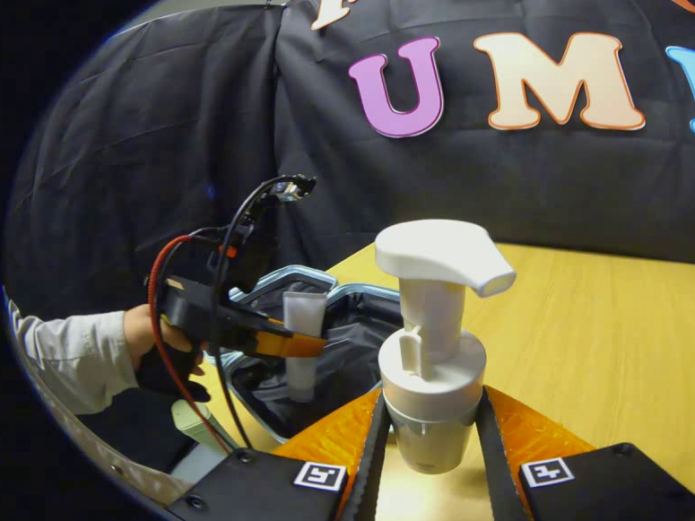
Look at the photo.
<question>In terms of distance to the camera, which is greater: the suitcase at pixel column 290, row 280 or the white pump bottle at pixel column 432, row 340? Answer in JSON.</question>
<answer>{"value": "suitcase"}</answer>
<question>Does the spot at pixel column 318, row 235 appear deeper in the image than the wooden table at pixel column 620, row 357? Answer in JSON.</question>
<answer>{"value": true}</answer>
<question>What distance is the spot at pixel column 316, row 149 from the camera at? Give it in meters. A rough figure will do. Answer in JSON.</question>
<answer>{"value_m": 0.90}</answer>
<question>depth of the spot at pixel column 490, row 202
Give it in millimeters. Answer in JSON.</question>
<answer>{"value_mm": 618}</answer>
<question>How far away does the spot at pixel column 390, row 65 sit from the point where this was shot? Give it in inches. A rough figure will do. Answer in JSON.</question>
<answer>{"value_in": 24}</answer>
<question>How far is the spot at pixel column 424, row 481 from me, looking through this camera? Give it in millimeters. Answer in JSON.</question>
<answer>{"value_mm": 219}</answer>
